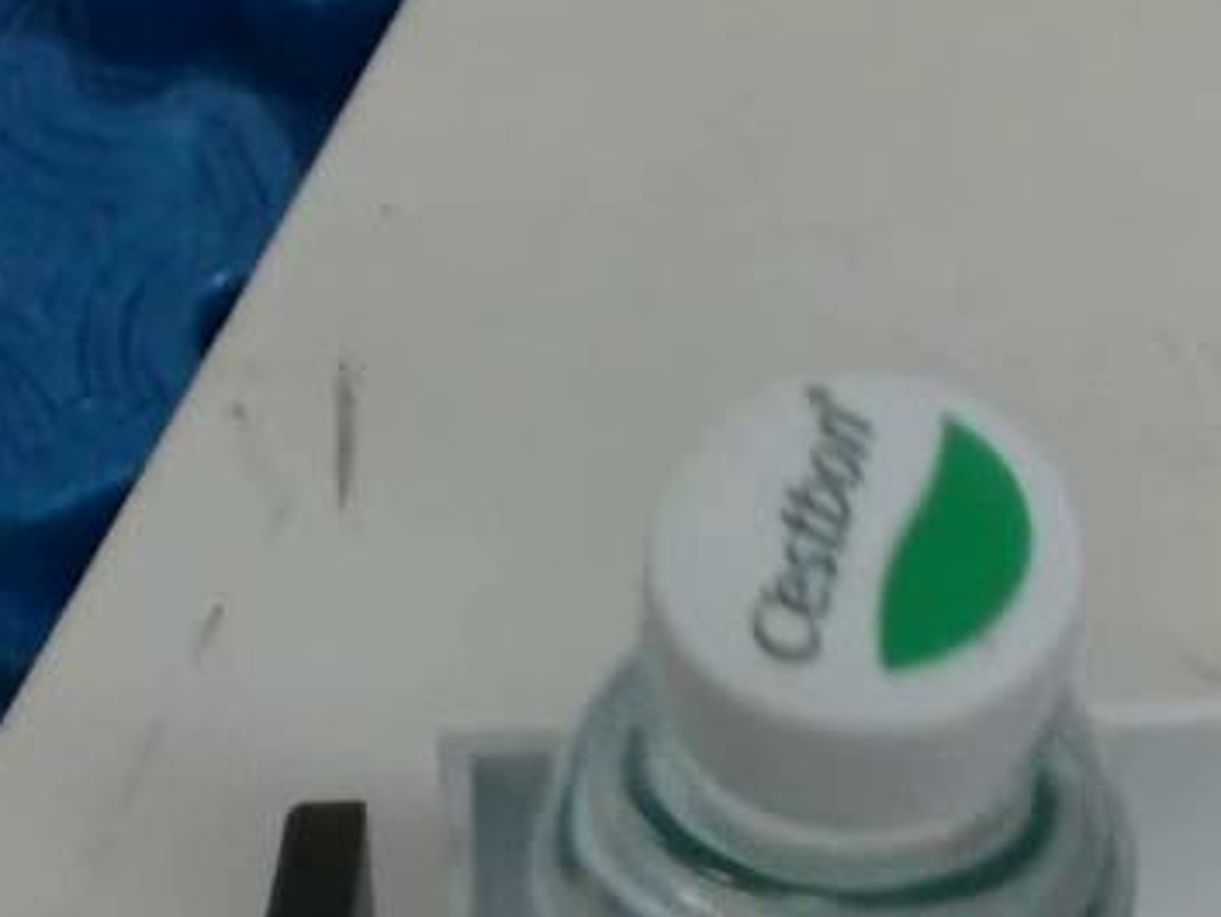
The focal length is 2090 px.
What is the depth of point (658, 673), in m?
0.155
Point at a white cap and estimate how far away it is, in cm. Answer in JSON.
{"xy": [866, 558], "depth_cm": 14.8}
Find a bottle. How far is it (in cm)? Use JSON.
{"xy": [835, 842], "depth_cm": 15.6}
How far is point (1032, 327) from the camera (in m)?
0.382
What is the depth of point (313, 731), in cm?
35.4
